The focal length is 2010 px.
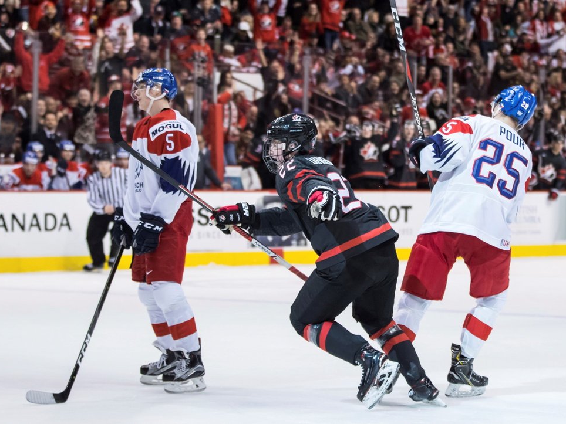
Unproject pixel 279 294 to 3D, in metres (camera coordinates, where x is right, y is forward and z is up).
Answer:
(-0.03, 15.08, -0.62)

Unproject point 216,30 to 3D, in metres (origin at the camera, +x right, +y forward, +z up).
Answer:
(-0.77, 23.19, 2.09)

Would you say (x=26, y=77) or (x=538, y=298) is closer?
(x=538, y=298)

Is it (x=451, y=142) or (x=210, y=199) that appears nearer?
(x=451, y=142)

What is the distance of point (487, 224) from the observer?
7758 millimetres

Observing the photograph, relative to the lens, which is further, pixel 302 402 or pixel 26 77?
pixel 26 77

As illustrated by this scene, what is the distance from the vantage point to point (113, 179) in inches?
733

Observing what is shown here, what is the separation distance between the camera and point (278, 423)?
6602mm

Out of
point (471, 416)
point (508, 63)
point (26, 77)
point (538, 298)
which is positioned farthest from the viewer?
point (508, 63)

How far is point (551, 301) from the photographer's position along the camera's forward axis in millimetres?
14374

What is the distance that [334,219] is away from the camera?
6.58 m

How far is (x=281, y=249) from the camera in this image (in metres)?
20.8

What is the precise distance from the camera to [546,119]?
83.3ft

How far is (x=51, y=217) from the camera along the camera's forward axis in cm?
1852

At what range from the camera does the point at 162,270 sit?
7988 mm

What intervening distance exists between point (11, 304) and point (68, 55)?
5665 millimetres

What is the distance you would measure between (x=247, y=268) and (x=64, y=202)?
2.06 metres

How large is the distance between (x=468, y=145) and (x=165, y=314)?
1.39 m

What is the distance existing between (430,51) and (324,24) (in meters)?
1.49

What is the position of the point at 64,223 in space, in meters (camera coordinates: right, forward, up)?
(-2.03, 18.66, -0.10)

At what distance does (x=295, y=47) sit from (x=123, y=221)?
44.0 ft

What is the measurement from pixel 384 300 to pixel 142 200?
137 cm

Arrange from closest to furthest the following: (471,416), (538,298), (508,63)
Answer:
(471,416)
(538,298)
(508,63)
